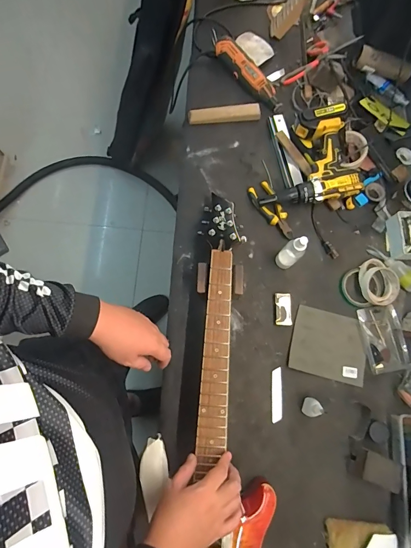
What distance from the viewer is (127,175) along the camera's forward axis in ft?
5.310

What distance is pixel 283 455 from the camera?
641 mm

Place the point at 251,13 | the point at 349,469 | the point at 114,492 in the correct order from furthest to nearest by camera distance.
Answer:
the point at 251,13
the point at 349,469
the point at 114,492

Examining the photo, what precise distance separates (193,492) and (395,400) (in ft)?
1.508

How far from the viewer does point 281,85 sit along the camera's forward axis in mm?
868

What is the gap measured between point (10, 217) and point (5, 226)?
0.048 metres

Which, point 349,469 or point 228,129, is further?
point 228,129

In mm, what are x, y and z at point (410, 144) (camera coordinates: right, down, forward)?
(523, -330, 824)

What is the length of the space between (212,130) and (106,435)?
0.738m

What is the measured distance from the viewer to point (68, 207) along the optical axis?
1581 mm

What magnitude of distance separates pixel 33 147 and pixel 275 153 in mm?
1608

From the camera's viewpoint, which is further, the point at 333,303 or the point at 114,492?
the point at 333,303

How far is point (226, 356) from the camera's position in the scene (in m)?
0.625

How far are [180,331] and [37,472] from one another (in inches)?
18.32

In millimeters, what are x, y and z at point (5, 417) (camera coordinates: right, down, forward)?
(-143, 103, 231)

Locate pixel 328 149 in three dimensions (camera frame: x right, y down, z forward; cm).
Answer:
(28.0, -28.4, 73.7)

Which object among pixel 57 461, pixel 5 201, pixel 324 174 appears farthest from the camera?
pixel 5 201

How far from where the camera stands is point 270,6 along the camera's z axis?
960 millimetres

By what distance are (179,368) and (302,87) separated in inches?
30.67

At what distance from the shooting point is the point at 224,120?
2.724 ft

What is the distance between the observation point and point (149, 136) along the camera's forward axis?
146.9 cm

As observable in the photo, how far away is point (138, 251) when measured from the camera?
1534mm
